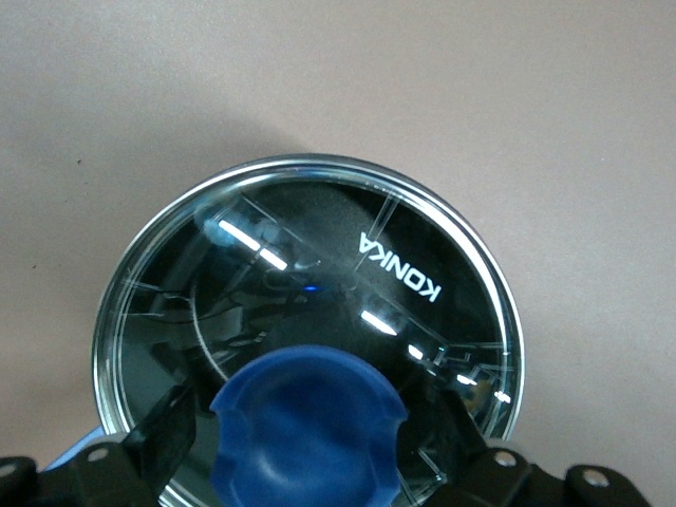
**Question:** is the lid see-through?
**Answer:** yes, it's clear and shiny.

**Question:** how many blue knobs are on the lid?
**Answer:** just one

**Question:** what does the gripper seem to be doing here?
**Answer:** grabbing a lid by its knob

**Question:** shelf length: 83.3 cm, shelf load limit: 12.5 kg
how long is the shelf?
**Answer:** 83.3 cm

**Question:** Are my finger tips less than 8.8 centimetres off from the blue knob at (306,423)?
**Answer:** Yes.

